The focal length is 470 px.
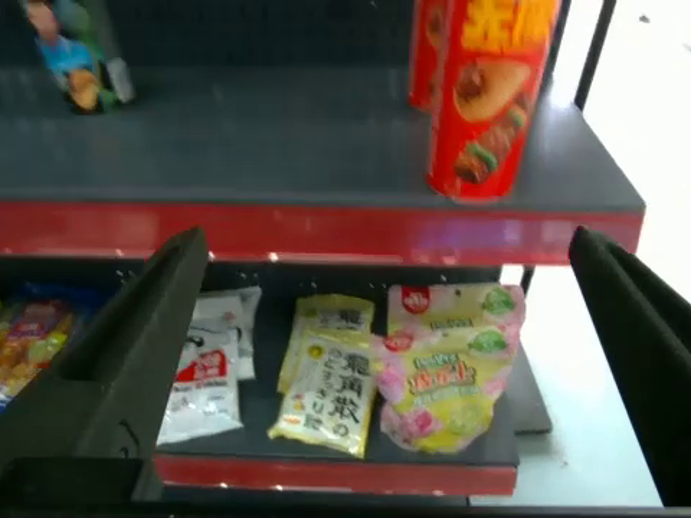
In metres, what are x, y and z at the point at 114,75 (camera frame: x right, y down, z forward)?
(-0.222, -0.178, 0.463)

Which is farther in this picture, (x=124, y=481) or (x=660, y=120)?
(x=660, y=120)

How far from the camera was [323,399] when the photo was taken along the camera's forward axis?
678 mm

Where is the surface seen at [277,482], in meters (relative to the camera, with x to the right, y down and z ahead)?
(-0.093, 0.311, 0.656)

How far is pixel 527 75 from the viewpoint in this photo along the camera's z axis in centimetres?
27.9

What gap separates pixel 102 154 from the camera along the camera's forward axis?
41.5 centimetres

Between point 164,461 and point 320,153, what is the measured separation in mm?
491

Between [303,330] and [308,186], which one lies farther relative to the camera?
[303,330]

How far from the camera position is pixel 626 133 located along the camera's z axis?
2.168m

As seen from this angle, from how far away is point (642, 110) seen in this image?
2284mm

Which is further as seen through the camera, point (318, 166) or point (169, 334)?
point (318, 166)

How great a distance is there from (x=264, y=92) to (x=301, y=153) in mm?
151

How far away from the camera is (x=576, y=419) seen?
1.240m

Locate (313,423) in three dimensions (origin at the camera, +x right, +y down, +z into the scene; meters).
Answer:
(-0.042, 0.228, 0.654)

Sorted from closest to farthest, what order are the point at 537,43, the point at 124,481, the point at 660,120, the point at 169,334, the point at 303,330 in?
the point at 124,481, the point at 169,334, the point at 537,43, the point at 303,330, the point at 660,120

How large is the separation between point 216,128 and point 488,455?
0.540 meters

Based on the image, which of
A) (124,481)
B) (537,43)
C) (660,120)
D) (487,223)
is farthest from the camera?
(660,120)

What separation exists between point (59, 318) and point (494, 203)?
74.8 cm

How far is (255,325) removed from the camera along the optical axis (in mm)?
799

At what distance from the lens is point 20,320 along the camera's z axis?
0.789 meters

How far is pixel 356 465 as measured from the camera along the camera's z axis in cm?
63.5

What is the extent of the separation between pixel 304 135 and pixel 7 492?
15.39 inches

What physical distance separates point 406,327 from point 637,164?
1.927 metres
